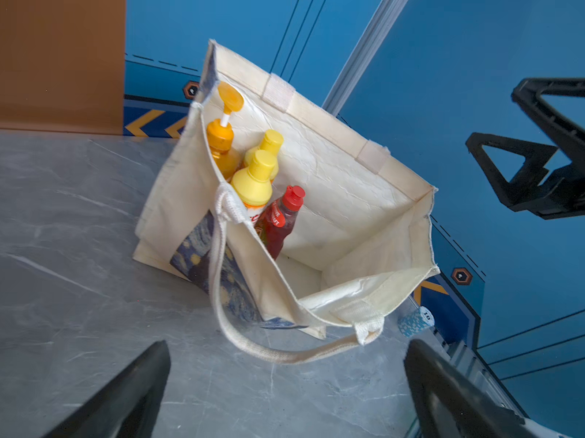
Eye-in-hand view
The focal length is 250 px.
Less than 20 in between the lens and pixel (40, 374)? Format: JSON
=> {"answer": true}
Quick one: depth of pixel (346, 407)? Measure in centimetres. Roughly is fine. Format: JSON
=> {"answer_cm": 41}
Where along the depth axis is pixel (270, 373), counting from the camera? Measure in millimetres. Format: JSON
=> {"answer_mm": 381}
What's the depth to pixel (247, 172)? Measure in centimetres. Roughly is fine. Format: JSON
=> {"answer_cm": 31}
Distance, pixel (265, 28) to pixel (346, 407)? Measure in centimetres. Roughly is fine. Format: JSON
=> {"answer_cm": 71}
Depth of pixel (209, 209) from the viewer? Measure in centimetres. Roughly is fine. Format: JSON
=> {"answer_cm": 27}
